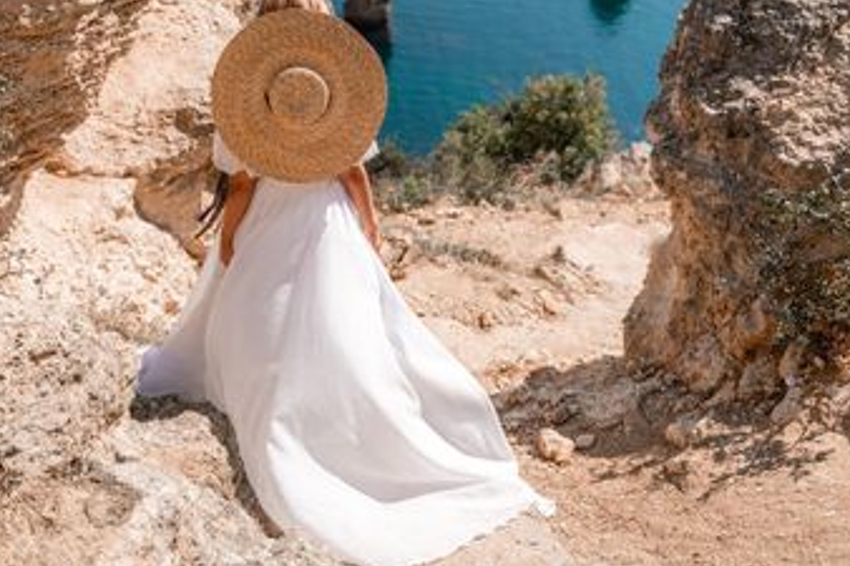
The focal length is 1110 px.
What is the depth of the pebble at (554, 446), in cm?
582.0
